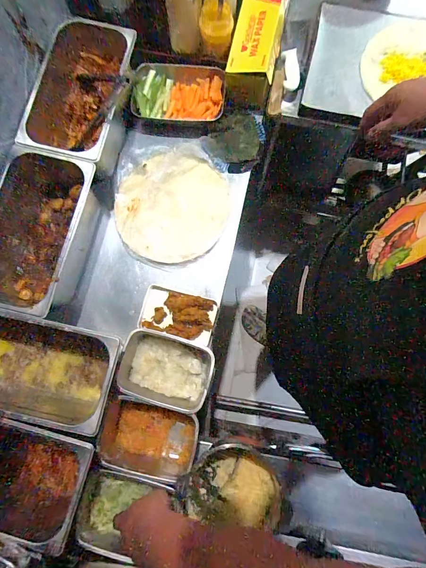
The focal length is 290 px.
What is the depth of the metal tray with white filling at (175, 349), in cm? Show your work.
Edges: (122, 356), (209, 385)
Actual span ≈ 19.2 cm
Span in pixels = sqrt((209 - 122)^2 + (385 - 356)^2) = 92 px
Depth = focal length * actual span / span in pixels = 290 * 19.2 / 92 = 60.5 cm
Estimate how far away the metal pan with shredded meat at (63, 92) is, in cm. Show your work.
Edges: (97, 21), (63, 155)
Actual span ≈ 31.8 cm
Span in pixels = sqrt((97 - 63)^2 + (155 - 21)^2) = 138 px
Depth = focal length * actual span / span in pixels = 290 * 31.8 / 138 = 66.8 cm
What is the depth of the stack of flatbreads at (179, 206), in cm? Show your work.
Edges: (113, 206), (230, 206)
Actual span ≈ 27.9 cm
Span in pixels = 230 - 113 = 117 px
Depth = focal length * actual span / span in pixels = 290 * 27.9 / 117 = 69.2 cm
